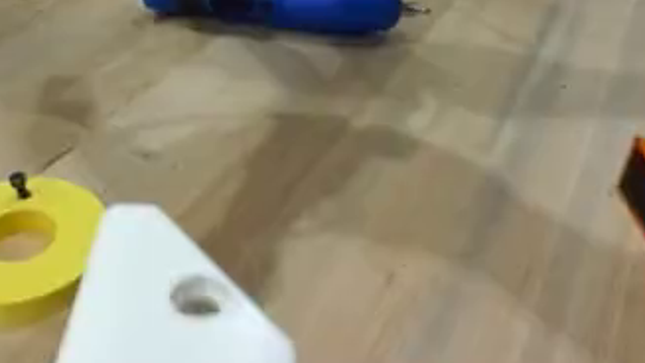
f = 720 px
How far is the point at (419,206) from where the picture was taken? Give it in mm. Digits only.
427

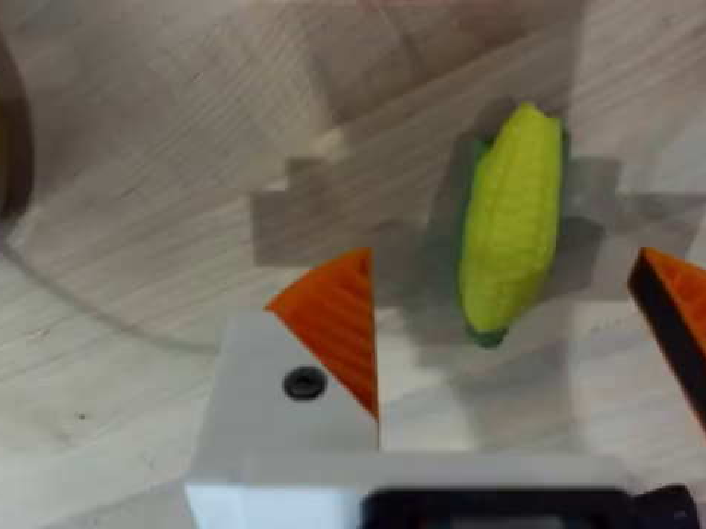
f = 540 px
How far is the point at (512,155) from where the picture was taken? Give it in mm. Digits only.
174

